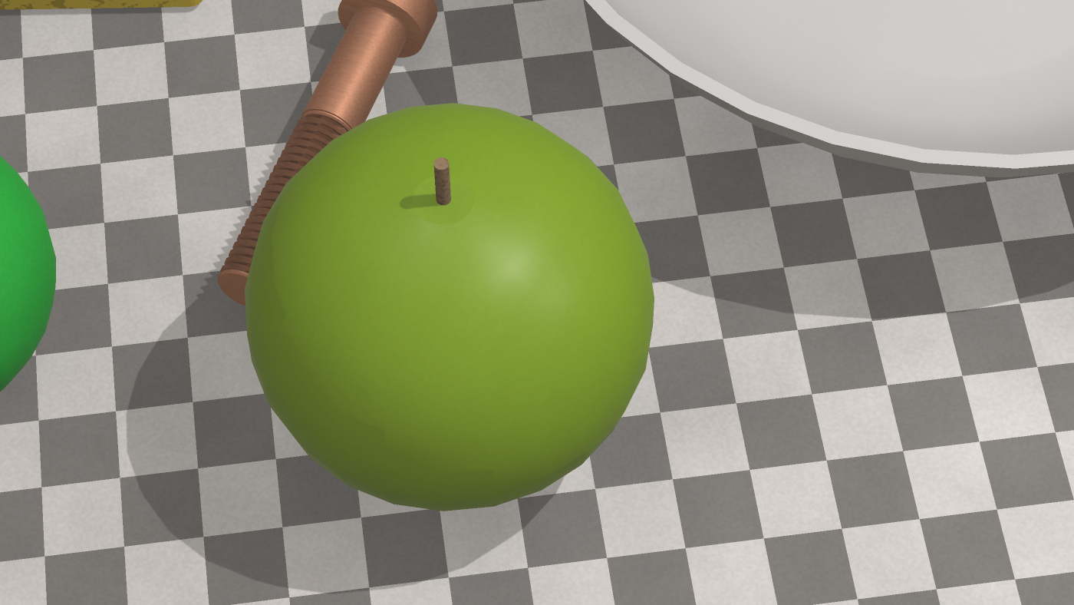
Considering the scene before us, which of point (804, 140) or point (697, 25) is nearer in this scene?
point (804, 140)

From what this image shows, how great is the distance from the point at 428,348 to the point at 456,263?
0.048 ft

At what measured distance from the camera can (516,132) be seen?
475mm

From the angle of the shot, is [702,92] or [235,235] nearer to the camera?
[702,92]

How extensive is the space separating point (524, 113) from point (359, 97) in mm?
35

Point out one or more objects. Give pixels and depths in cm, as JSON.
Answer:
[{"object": "bolt", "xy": [335, 105], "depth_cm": 53.6}]

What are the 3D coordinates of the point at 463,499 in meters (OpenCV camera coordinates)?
(-0.013, 0.034, 0.475)

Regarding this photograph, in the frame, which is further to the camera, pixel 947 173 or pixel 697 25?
pixel 697 25

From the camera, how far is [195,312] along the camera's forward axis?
0.53 metres

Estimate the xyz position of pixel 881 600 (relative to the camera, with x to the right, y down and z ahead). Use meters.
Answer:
(0.062, 0.053, 0.494)

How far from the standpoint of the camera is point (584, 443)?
1.560 ft

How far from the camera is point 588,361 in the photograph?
0.46 meters

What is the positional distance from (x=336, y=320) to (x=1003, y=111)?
159 mm

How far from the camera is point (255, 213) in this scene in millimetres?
525

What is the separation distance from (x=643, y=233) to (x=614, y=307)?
72 millimetres

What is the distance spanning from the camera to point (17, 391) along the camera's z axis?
0.52 meters

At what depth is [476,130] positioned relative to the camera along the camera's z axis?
47.3cm

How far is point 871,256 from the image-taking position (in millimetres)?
535
